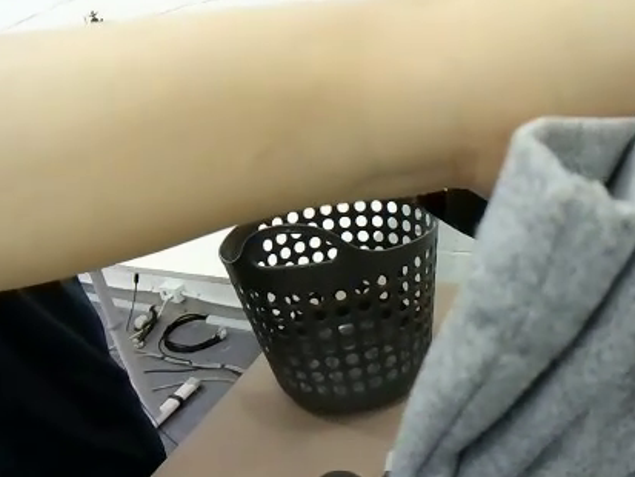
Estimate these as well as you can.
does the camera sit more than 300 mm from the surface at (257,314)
yes
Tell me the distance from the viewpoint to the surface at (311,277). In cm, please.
50.4 cm
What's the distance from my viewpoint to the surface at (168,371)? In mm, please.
2095 mm
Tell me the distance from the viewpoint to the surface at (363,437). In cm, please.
56.8 cm
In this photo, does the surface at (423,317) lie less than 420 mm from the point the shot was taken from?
no
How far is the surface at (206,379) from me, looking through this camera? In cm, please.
202.3 cm
